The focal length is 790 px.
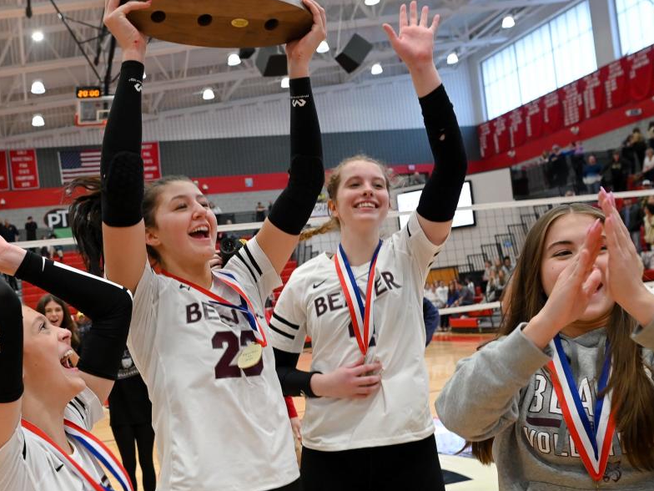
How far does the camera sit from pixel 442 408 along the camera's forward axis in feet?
5.52

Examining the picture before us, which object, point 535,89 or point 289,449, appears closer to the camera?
point 289,449

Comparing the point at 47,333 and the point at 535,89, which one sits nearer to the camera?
the point at 47,333

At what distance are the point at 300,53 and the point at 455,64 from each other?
25.4m

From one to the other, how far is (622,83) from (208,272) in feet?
66.0

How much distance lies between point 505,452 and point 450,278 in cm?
1833

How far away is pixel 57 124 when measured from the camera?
82.3 ft

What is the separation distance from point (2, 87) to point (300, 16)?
2120 centimetres

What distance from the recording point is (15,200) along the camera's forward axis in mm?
24786

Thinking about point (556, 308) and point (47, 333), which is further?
point (47, 333)

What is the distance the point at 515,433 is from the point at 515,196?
1903 centimetres

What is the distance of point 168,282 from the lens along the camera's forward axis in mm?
2074

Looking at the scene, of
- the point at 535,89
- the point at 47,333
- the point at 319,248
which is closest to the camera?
the point at 47,333

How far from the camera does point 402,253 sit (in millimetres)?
2728

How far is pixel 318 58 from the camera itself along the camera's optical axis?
2363 centimetres

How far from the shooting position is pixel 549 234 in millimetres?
1769

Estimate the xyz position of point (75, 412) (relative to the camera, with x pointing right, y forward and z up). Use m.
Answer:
(-0.65, 2.00, -0.43)

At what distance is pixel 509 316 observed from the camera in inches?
72.1

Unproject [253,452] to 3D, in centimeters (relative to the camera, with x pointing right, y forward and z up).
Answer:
(-18, 189, -50)

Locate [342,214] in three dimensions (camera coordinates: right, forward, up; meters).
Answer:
(0.05, 2.85, 0.11)

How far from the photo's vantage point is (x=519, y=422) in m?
1.71

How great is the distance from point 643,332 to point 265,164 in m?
25.5

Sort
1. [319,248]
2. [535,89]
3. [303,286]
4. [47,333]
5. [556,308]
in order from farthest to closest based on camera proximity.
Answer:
[535,89] → [319,248] → [303,286] → [47,333] → [556,308]
